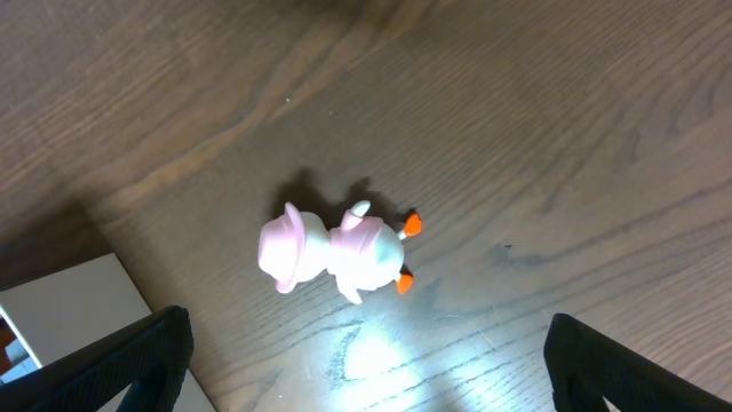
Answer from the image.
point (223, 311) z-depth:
12.5 inches
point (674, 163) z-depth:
11.3 inches
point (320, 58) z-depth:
11.4 inches
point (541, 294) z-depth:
11.9 inches
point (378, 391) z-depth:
12.5 inches
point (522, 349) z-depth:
12.1 inches
